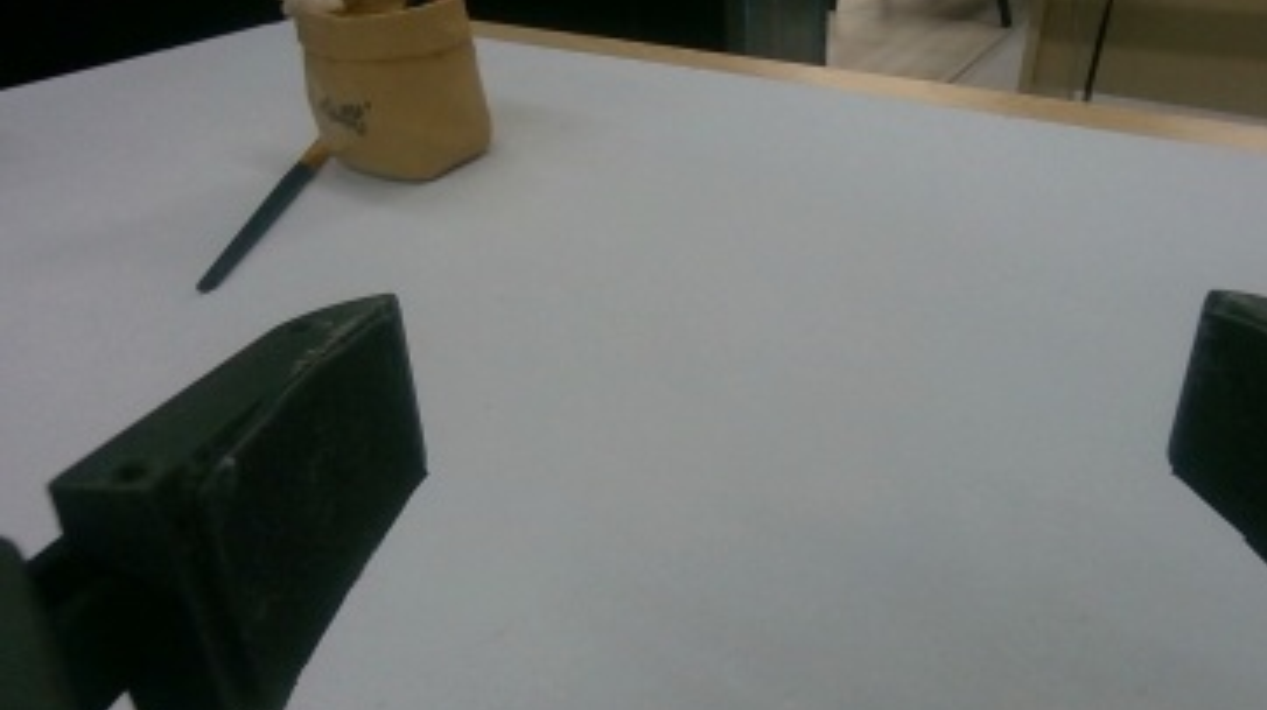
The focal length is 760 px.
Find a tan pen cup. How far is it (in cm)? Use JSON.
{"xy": [393, 85], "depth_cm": 33.8}
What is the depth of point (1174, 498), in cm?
19.1
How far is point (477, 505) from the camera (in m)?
0.20
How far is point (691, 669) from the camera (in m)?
0.16
